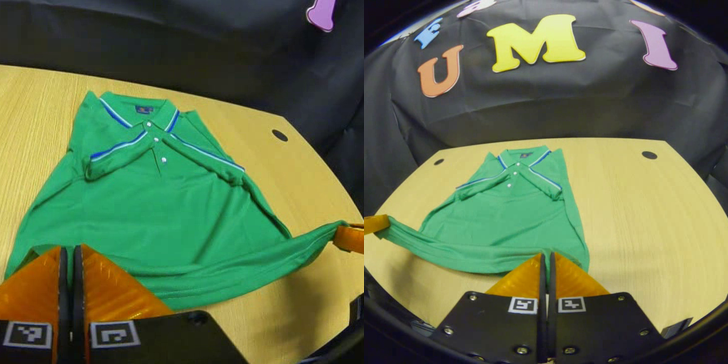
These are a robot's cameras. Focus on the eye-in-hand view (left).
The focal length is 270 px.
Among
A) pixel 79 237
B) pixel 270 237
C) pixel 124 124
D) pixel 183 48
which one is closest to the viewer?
pixel 79 237

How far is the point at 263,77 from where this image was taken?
663mm

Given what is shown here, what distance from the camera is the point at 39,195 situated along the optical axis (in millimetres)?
247

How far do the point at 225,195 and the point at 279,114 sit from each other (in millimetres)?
539

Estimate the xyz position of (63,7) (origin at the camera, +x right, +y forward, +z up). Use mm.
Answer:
(-207, 395, 403)

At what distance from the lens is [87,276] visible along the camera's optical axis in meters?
0.11

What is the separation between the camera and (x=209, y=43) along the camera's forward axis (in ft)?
1.83

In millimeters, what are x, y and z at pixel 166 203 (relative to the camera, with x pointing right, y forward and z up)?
(-18, 326, -29)

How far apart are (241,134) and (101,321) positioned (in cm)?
54.5

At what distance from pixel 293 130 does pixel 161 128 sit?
472 mm

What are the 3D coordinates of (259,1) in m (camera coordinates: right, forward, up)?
(0.250, 0.504, 0.462)

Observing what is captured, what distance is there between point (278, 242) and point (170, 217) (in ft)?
0.54

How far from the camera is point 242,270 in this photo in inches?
11.54

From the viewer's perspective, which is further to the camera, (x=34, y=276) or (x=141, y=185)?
(x=141, y=185)

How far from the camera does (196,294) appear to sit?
248mm

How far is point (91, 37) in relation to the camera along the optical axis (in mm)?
467

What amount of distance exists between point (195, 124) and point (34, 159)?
322 mm

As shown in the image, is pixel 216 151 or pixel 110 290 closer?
pixel 110 290

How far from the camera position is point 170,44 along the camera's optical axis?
537 mm

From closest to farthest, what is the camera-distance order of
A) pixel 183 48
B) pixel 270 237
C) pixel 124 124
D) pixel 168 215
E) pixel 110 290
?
pixel 110 290
pixel 168 215
pixel 270 237
pixel 124 124
pixel 183 48

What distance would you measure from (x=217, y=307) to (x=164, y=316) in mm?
194

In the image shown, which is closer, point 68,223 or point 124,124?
point 68,223

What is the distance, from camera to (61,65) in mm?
501
